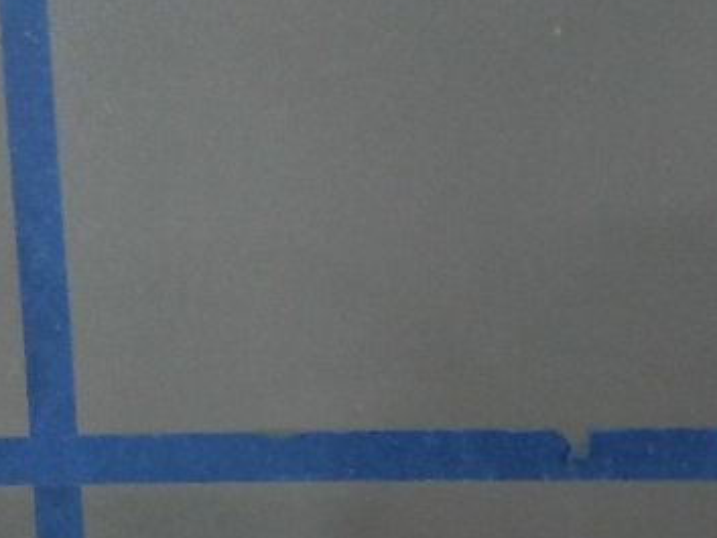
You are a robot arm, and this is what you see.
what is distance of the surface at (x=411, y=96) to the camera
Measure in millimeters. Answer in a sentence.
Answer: In this image, the depth of the surface at (x=411, y=96) is roughly 177 mm.
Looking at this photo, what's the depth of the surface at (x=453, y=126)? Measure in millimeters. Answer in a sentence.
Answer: In this image, the depth of the surface at (x=453, y=126) is roughly 176 mm.
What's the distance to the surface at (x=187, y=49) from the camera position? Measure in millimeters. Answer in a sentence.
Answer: The distance from the camera to the surface at (x=187, y=49) is 180 mm.
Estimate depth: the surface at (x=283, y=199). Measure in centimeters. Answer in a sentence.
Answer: Looking through the camera, the surface at (x=283, y=199) is about 18 cm away.
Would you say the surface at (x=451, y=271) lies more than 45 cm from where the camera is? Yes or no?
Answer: no
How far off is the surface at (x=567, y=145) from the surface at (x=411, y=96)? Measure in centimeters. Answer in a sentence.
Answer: Measured in 3D, the distance from the surface at (x=411, y=96) to the surface at (x=567, y=145) is 3 cm.
